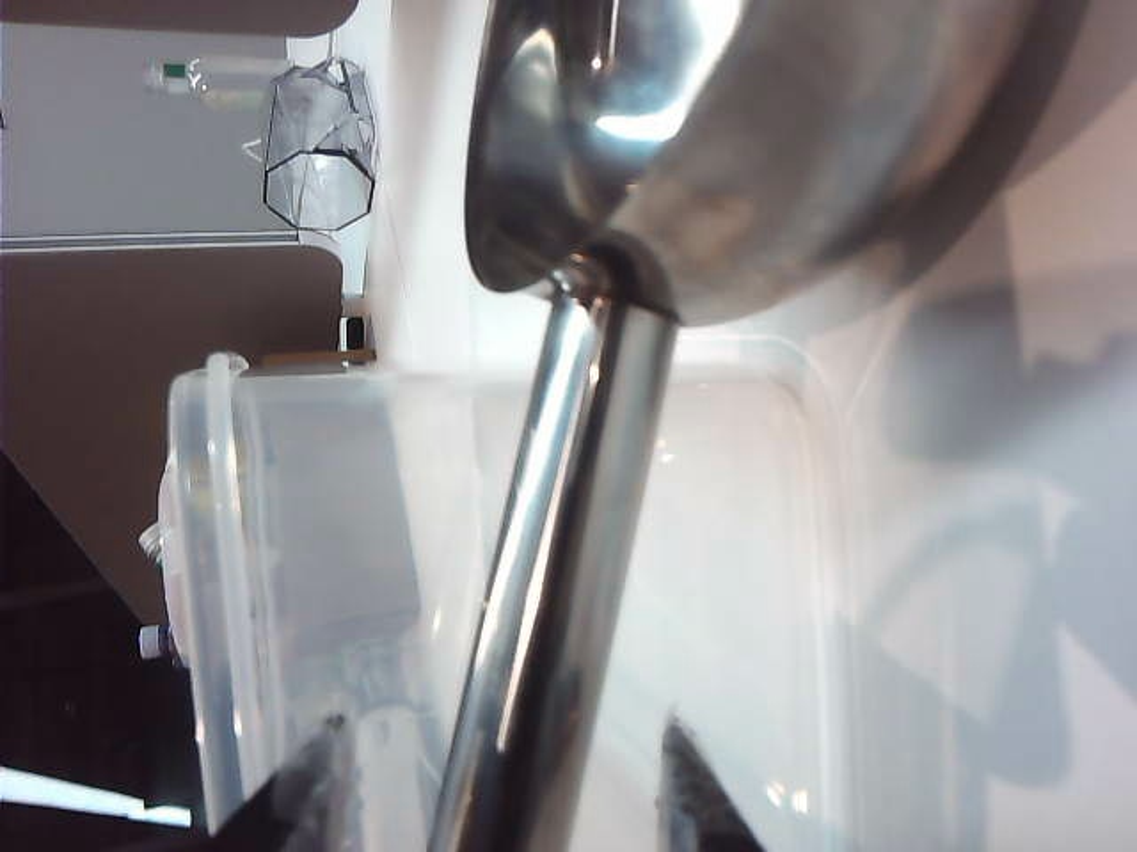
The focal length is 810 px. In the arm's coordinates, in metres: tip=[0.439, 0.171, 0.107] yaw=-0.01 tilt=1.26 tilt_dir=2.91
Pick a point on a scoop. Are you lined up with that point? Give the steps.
Scoop: at (743, 155)
Spot straight below the gripper: (1003, 637)
Error right in the picture: about -0.006 m
Error up in the picture: about 0.066 m
Picture right, in the arm's axes = (cos(yaw), sin(yaw)) = (cos(-0.01), sin(-0.01)) = (1.000, -0.010)
Picture up, in the arm's axes = (-sin(yaw), cos(yaw)) = (0.010, 1.000)
Move = error right * picture right + error up * picture up = -0.006 * (1.000, -0.010) + 0.066 * (0.010, 1.000) = (-0.005, 0.066) m
New position = tip + move = (0.439, 0.171) + (-0.005, 0.066) = (0.434, 0.237) m
Length of the move = sqrt((-0.005)^2 + 0.066^2) = 0.066 m
Lined up (within 0.02 m)? 0.066 >= 0.02, so no
